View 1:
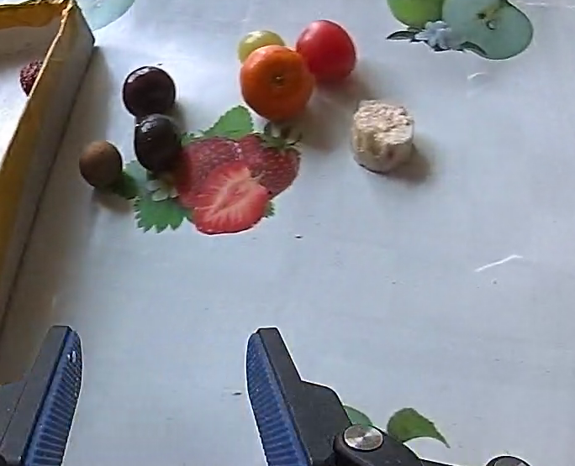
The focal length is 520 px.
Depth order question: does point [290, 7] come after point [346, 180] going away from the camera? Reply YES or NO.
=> YES
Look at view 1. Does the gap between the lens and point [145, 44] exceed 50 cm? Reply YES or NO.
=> NO
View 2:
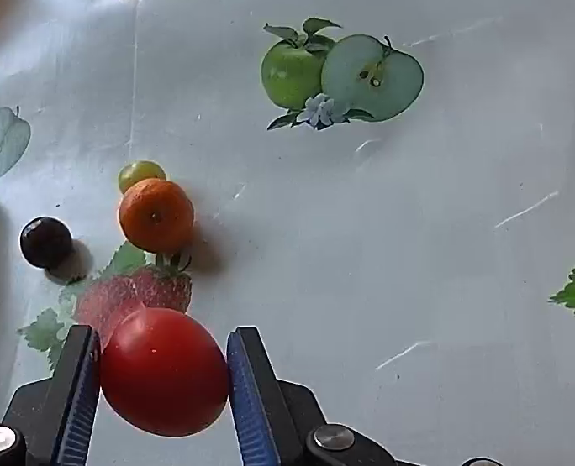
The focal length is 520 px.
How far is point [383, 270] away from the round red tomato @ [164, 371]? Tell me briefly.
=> Close to 13.1 cm.
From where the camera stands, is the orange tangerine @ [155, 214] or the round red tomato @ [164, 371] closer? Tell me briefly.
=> Going with the round red tomato.
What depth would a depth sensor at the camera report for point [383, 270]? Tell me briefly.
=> Maybe 22.1 cm.
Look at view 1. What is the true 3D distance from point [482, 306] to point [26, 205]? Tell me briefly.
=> roughly 20.9 cm
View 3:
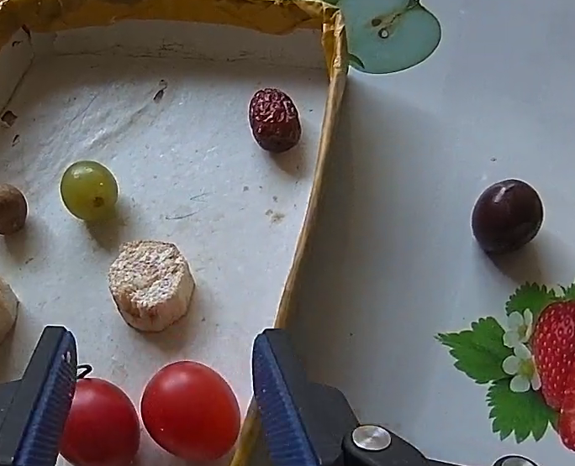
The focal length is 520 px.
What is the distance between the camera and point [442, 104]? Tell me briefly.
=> Maybe 22.4 cm.
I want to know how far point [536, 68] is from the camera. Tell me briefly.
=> 22.2 cm or so.
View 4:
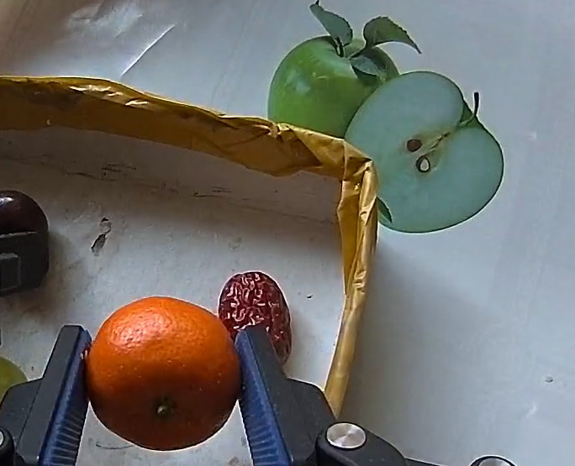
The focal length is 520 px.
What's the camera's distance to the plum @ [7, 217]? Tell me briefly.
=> The plum @ [7, 217] sits about 15.6 cm away.
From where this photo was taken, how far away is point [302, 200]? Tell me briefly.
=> Roughly 16.3 cm from the viewpoint.
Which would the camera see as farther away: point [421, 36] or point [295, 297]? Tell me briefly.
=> Probably point [421, 36].
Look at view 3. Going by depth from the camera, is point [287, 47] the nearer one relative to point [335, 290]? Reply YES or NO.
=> NO
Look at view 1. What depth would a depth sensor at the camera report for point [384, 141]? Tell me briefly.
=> The camera is 22.5 cm from point [384, 141].
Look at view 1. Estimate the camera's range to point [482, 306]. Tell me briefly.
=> Looks like 19.6 cm.
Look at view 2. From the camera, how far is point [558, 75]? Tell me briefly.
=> Approximately 24.8 cm.
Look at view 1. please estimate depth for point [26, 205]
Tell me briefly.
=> It's 22.4 cm away.
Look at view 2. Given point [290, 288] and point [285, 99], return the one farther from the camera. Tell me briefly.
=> The more distant is point [285, 99].
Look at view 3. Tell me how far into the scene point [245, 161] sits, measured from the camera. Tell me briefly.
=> The camera is 21.8 cm from point [245, 161].
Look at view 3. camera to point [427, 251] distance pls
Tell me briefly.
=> Maybe 19.4 cm.
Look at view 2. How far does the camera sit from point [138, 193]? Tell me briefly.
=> Close to 23.4 cm.
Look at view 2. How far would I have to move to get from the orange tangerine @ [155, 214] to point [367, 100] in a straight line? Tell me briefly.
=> Roughly 12.7 cm in a straight line.
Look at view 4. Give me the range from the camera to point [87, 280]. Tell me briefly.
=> 16.7 cm, roughly.
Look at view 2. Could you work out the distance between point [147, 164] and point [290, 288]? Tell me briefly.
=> That's roughly 10.1 cm.
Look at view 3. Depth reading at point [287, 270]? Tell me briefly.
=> Roughly 19.2 cm.
